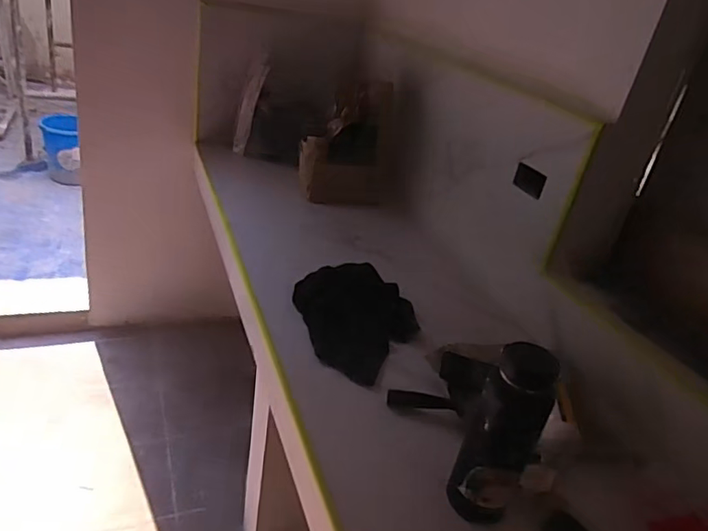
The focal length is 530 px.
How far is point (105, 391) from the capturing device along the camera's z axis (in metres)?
2.23

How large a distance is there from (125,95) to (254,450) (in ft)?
5.17

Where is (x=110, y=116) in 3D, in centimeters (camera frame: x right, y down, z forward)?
(-101.9, -62.6, 221.0)

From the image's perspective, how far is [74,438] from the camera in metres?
2.00

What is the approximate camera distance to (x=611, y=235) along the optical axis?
127.8 centimetres

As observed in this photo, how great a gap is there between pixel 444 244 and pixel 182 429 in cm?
122.6

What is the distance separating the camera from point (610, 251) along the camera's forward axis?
1.28 metres

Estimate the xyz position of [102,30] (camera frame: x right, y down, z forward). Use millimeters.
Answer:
(-977, -914, 2043)

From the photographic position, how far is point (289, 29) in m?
2.07

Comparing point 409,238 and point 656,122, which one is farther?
point 409,238

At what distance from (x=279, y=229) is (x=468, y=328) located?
628 mm

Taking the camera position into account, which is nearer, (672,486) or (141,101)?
(672,486)

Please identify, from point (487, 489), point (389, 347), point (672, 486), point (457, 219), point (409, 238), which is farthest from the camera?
point (409, 238)

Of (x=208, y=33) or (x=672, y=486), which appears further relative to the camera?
(x=208, y=33)

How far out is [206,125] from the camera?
7.203ft

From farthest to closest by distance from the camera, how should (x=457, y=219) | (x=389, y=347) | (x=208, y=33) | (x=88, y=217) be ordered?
(x=88, y=217), (x=208, y=33), (x=457, y=219), (x=389, y=347)

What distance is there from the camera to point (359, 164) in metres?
1.77

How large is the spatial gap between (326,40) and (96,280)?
4.885ft

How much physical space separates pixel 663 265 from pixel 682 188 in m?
0.18

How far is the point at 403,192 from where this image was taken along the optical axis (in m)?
1.81

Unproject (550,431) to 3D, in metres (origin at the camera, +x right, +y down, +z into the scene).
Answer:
(0.337, 0.285, 0.913)

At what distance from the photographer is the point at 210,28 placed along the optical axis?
6.863ft

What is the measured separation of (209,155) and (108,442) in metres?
1.14
